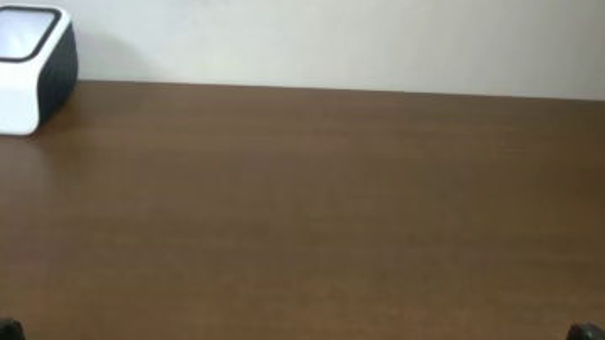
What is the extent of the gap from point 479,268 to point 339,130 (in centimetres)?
21.5

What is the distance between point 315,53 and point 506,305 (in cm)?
36.4

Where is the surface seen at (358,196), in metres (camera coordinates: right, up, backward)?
(0.045, -0.021, -0.446)

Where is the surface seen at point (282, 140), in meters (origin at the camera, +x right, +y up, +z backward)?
(-0.019, 0.028, -0.519)

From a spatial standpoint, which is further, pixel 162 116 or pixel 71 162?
pixel 162 116

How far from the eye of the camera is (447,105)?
611 mm

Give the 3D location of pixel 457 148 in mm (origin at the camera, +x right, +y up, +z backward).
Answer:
(148, 20, -525)

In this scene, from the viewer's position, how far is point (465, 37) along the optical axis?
0.609 metres

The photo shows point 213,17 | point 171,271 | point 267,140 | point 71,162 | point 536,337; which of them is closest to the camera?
point 536,337

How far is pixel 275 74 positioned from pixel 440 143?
0.691 ft

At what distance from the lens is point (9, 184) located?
1.422 feet

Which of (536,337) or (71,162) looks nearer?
(536,337)

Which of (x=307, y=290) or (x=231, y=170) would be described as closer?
(x=307, y=290)

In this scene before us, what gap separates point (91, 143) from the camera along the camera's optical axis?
49.4 cm

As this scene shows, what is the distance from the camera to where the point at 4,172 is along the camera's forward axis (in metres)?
0.448

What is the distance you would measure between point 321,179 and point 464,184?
123 millimetres

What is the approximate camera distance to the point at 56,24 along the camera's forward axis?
0.523 metres

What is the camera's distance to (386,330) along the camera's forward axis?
0.325 meters

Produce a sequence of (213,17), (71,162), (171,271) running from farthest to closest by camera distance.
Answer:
(213,17) → (71,162) → (171,271)

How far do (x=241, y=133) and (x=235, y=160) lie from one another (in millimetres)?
49

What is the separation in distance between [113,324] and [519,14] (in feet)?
1.693

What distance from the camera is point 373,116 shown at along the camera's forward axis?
57.4cm

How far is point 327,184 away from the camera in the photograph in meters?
0.458
